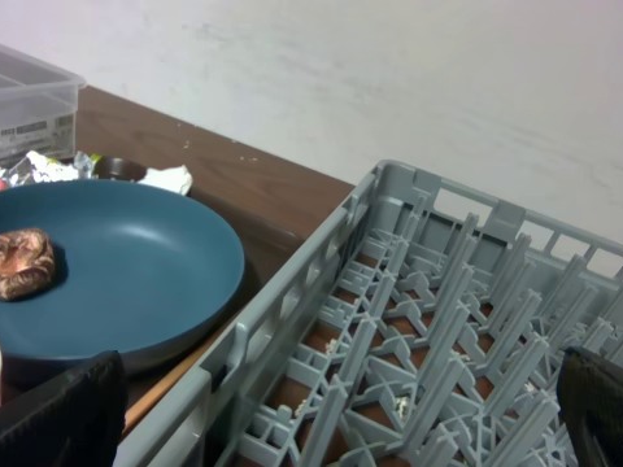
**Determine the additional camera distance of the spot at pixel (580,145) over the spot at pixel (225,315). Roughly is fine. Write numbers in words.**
Eighteen centimetres

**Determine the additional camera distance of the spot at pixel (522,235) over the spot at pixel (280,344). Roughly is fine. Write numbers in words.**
Seventeen centimetres

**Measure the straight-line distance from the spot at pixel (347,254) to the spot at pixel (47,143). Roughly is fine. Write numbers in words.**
Thirty-three centimetres

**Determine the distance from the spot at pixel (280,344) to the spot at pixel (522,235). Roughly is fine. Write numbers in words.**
Thirty-one centimetres

